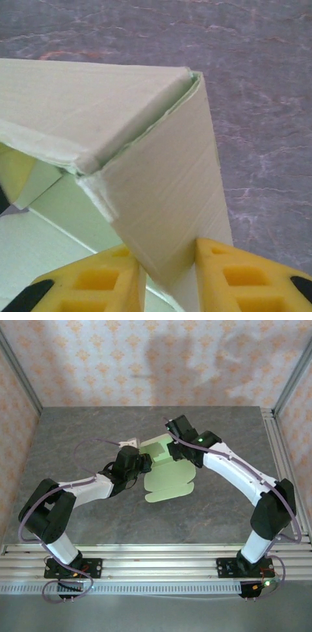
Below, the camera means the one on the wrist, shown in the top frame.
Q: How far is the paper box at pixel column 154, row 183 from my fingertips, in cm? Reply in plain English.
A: The straight-line distance between the gripper tips and the paper box at pixel column 154, row 183 is 3.5cm.
